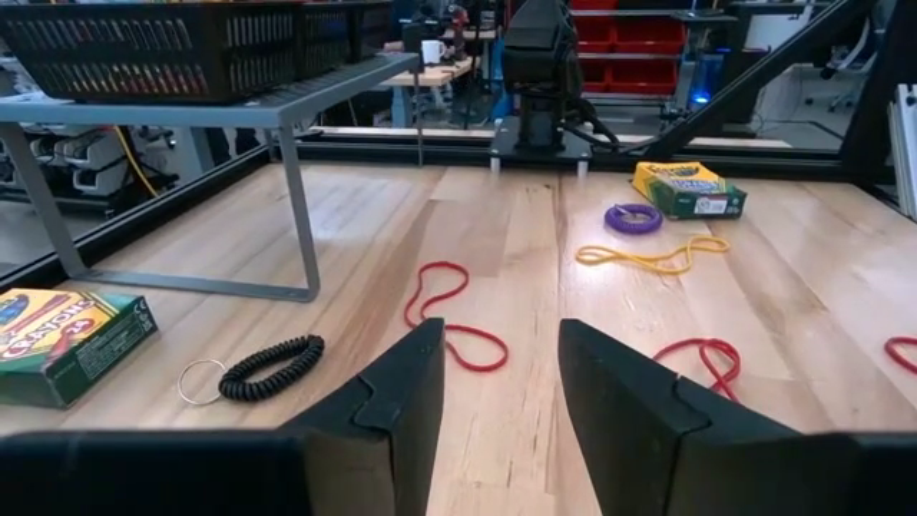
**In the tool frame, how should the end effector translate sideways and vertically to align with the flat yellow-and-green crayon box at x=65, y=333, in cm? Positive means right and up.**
[-23.7, -7.2]

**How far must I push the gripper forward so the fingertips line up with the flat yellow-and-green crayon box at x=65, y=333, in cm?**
13.6

